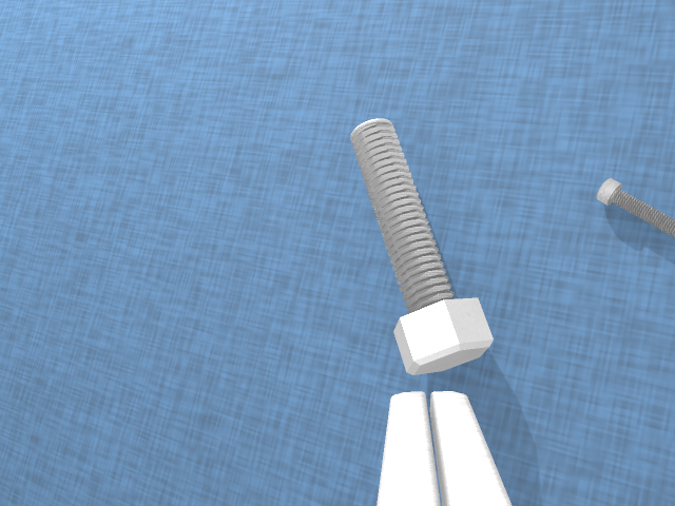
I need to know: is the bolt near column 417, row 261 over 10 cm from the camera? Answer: yep
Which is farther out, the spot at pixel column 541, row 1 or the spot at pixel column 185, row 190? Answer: The spot at pixel column 185, row 190 is the more distant one.
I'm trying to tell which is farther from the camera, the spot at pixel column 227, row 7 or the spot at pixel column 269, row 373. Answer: The spot at pixel column 227, row 7 is deeper.
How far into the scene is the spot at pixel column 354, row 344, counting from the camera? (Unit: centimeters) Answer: 29.2 cm from the camera.
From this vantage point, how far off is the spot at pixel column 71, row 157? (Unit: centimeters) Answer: About 39.7 cm.
